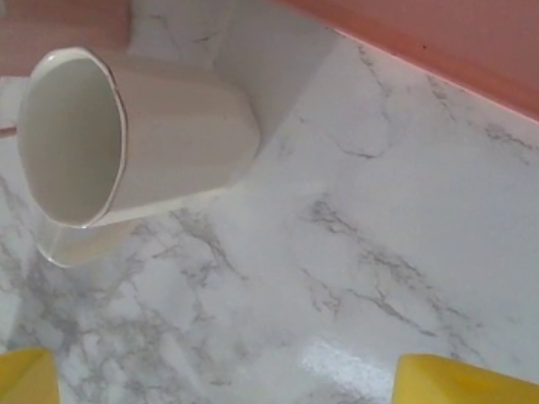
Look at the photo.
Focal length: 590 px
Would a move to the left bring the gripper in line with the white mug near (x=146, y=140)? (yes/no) Yes.
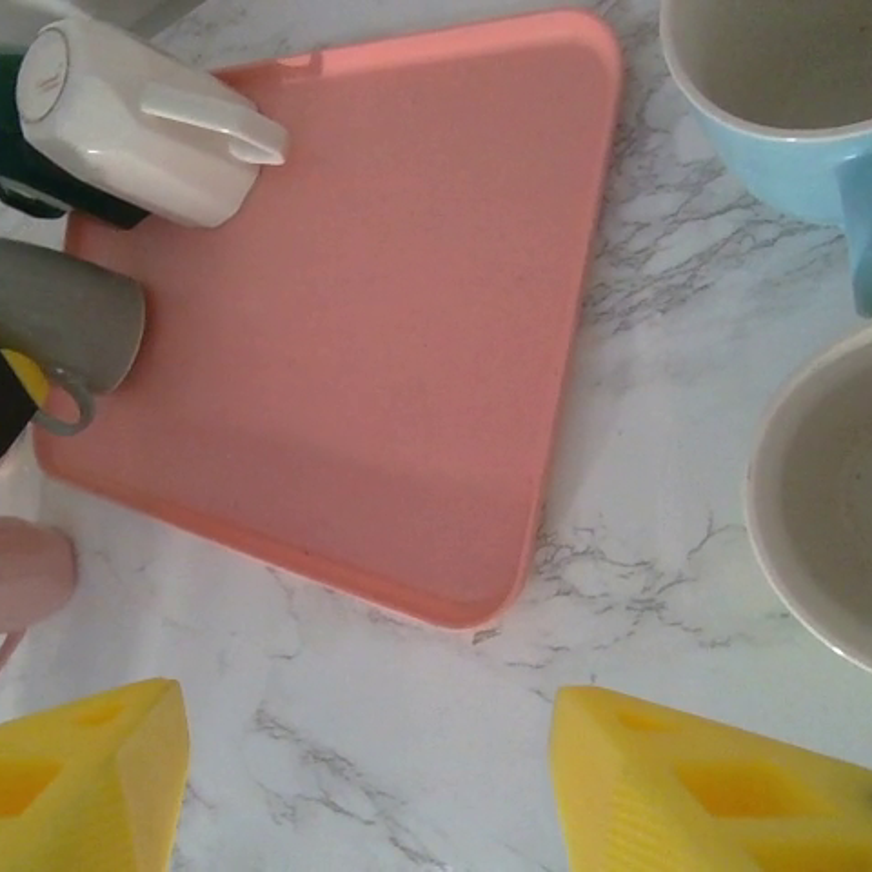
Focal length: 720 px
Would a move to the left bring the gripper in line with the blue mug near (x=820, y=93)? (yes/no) No.
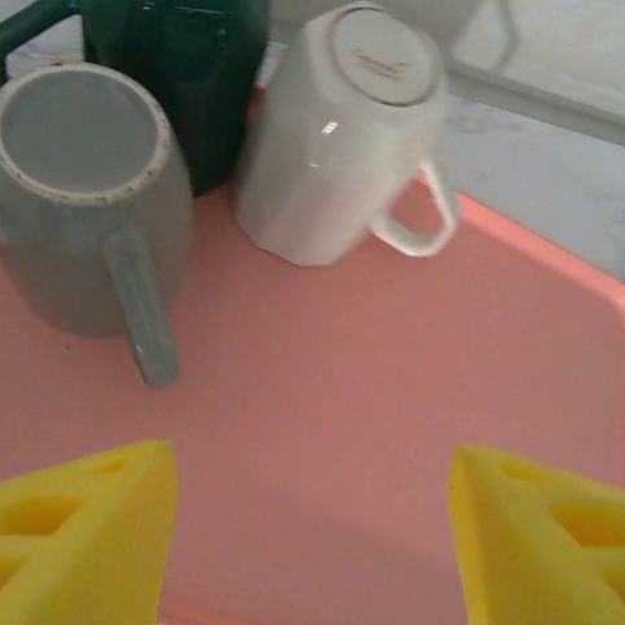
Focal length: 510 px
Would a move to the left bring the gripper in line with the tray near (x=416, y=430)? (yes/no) No.
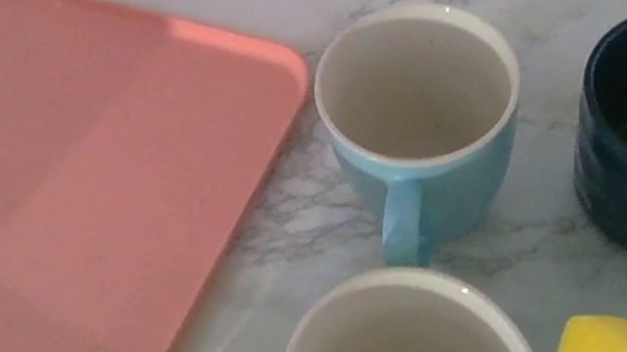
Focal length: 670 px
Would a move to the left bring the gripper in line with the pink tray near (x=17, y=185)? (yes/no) Yes.
